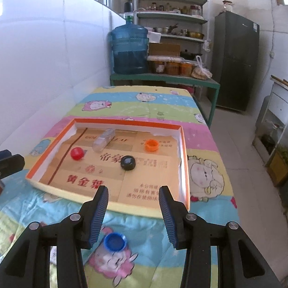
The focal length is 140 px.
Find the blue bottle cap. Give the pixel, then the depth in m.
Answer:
[114,241], 0.165 m

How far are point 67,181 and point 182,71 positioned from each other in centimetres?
104.0

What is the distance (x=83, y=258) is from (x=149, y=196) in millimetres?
146

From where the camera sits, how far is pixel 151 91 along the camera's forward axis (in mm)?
660

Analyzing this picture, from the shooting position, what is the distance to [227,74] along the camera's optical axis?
1.532 meters

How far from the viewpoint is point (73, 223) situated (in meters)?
0.065

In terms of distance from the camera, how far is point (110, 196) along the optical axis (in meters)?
0.229

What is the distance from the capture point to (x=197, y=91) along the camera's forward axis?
6.497 ft

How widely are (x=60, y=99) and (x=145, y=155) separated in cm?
39.2

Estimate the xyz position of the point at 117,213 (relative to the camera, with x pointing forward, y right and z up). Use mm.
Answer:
(204, -40, -107)

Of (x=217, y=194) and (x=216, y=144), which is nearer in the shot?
(x=217, y=194)

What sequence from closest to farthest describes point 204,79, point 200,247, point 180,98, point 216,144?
point 200,247, point 180,98, point 204,79, point 216,144

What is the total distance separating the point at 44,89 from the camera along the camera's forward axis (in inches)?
13.96

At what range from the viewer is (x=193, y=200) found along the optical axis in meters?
0.228

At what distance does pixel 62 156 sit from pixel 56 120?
0.737 ft

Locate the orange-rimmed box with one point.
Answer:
(186, 164)

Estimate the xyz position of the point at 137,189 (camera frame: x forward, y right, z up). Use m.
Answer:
(0.243, -0.010, -0.078)

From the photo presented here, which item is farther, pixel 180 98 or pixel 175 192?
pixel 180 98

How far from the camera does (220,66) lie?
4.972 feet
